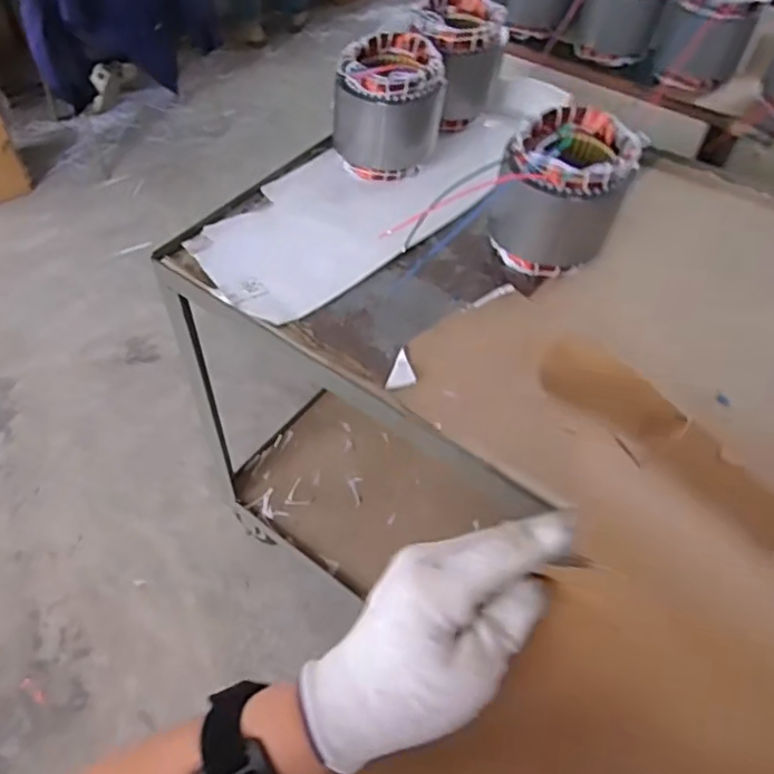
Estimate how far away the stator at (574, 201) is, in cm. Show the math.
Opposite edges: (594, 107), (519, 273)
Real size: about 23.3 cm
Size in pixels = sqrt((594 - 519)^2 + (273 - 107)^2) = 182 px
Focal length: about 640 px
Distance = focal length * real size / size in pixels = 640 * 23.3 / 182 = 81.9 cm
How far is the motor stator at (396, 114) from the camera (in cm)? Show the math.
Opposite edges: (388, 30), (388, 180)
Real size: about 22.4 cm
Size in pixels = 180 - 30 = 150 px
Distance = focal length * real size / size in pixels = 640 * 22.4 / 150 = 95.6 cm
